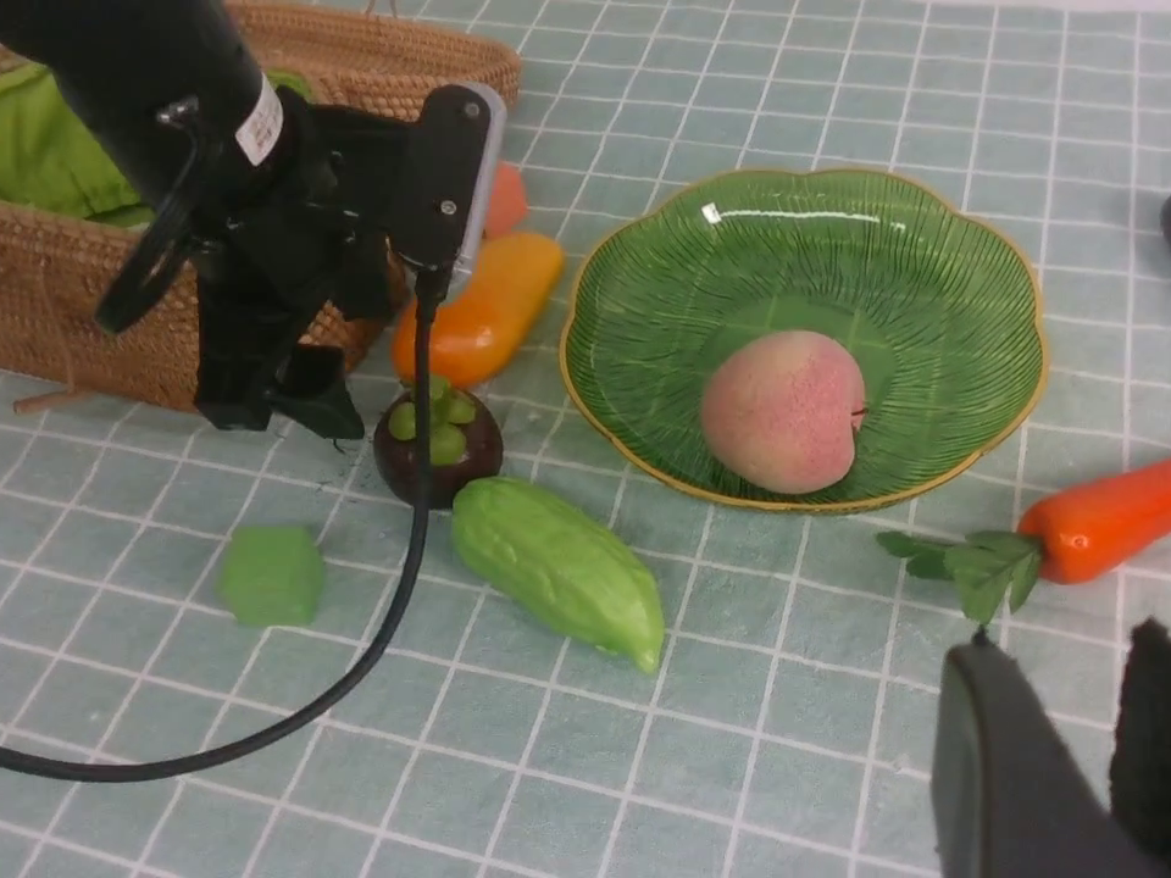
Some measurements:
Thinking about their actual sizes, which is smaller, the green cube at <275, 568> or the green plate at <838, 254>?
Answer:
The green cube.
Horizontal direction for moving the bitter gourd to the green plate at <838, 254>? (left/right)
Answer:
Right.
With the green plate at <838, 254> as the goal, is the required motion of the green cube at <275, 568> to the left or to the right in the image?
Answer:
Right.
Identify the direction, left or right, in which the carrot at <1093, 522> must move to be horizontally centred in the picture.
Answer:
Left.
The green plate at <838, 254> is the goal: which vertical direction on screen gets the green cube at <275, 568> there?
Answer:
Up.
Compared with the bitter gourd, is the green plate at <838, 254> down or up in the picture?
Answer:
Up.
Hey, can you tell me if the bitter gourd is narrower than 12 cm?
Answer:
Yep.
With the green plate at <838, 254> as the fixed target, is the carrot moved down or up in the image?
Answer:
Up.
